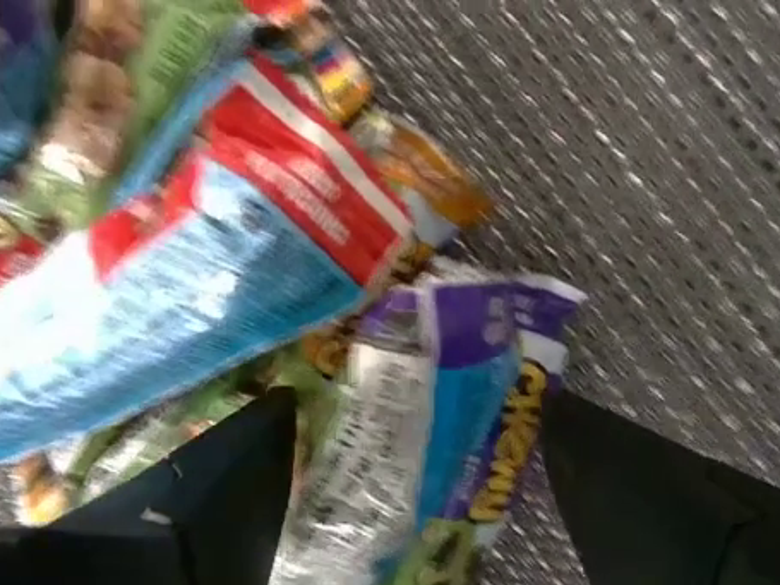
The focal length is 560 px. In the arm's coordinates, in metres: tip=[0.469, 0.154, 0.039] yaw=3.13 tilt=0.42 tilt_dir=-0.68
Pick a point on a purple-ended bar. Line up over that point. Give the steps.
Purple-ended bar: at (434, 448)
Where the gripper would land: (419, 411)
Offset right in the picture ≈ 0.006 m
Offset up in the picture ≈ -0.002 m
Picture right, in the arm's axes = (cos(yaw), sin(yaw)) = (cos(3.13), sin(3.13)) = (-1.000, 0.012)
Picture up, in the arm's axes = (-sin(yaw), cos(yaw)) = (-0.012, -1.000)
Move = offset right × picture right + offset up × picture up = 0.006 × (-1.000, 0.012) + (-0.002) × (-0.012, -1.000) = (-0.006, 0.002) m
Target = tip + move = (0.469, 0.154) + (-0.006, 0.002) = (0.463, 0.156) m
Distance to move = √((-0.006)² + 0.002²) = 0.006 m
Already lined up (within 0.02 m)? 0.006 < 0.02, so yes
